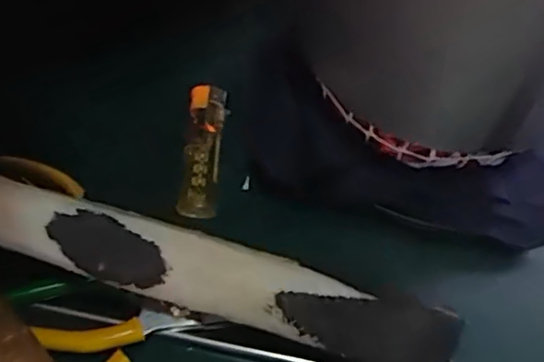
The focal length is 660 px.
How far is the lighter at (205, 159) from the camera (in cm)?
36.8
